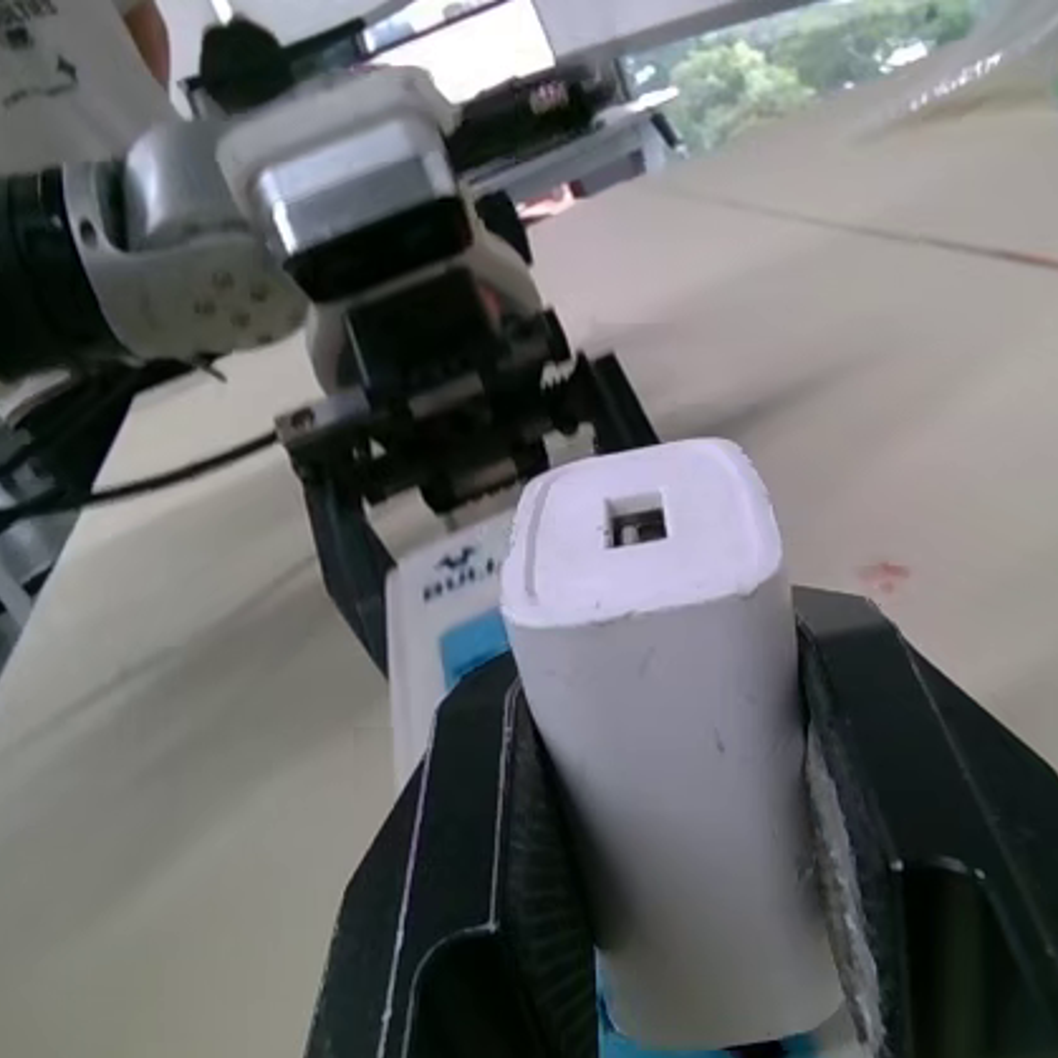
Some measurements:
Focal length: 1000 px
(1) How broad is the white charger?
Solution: 19mm
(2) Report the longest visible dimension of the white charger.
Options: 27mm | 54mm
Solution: 54mm
